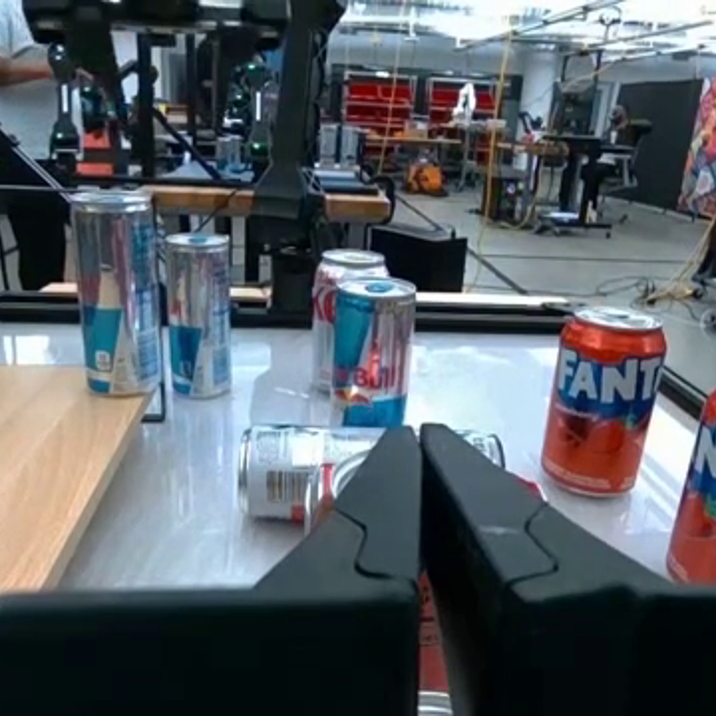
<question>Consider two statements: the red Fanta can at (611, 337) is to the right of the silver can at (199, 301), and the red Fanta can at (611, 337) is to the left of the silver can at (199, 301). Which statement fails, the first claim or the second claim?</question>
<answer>the second claim</answer>
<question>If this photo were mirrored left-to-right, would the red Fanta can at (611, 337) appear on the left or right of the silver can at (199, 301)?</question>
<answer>left</answer>
